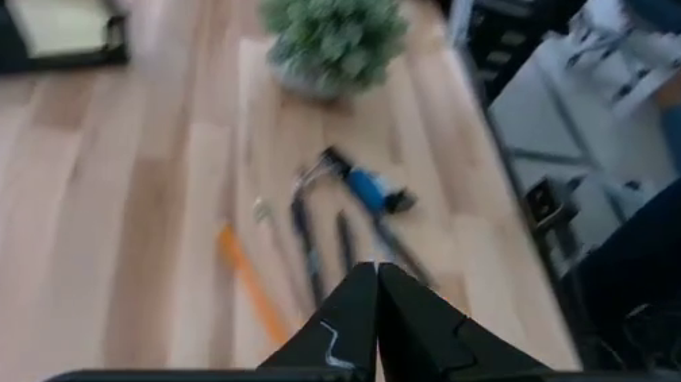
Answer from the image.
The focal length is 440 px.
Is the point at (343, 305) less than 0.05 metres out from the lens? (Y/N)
N

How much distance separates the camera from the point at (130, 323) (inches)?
11.8 inches, roughly.

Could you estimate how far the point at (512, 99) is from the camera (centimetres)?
Maybe 217.6 centimetres.

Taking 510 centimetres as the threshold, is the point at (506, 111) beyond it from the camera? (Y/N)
N

